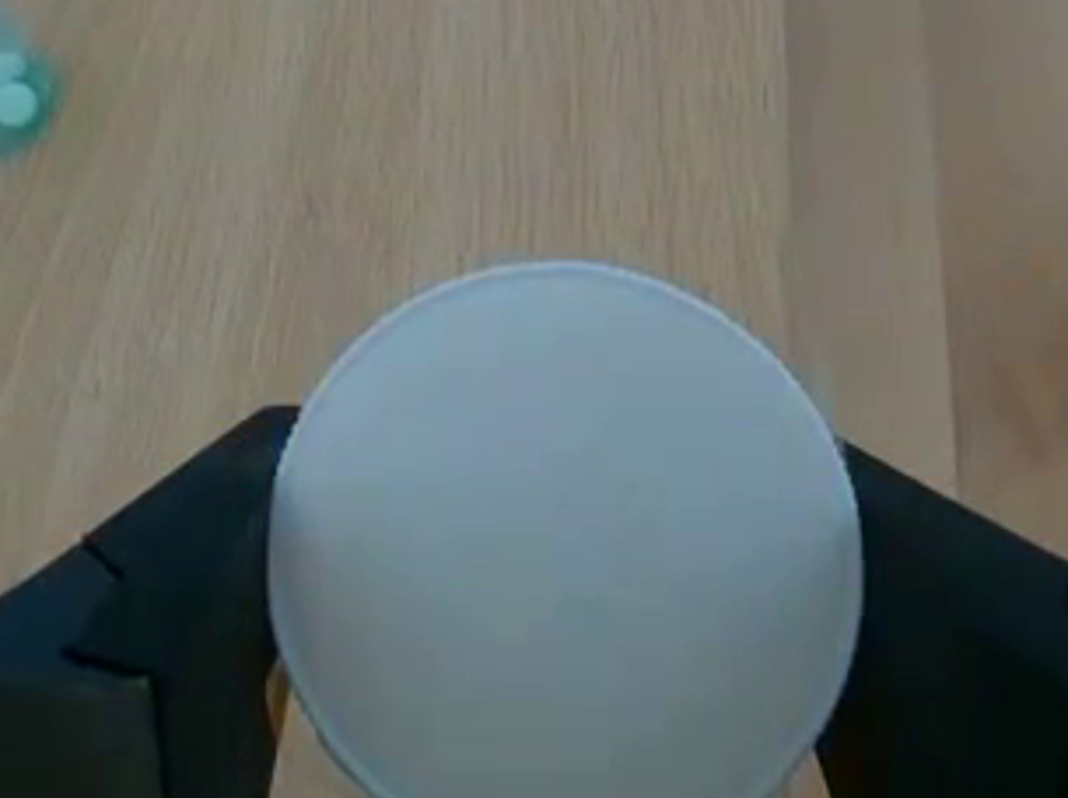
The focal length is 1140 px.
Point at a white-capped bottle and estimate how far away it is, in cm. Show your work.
Location: (569, 565)
Opposite edges: (267, 567), (863, 567)
Apparent size = 863 − 267 = 596 px
Physical size ≈ 4.2 cm
Depth = focal length × physical size / apparent size = 1140 × 4.2 / 596 = 8.0 cm
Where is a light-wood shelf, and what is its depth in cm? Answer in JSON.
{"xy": [477, 22], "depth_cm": 20.0}
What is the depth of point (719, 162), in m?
0.18
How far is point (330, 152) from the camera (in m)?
0.20
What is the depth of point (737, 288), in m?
0.17
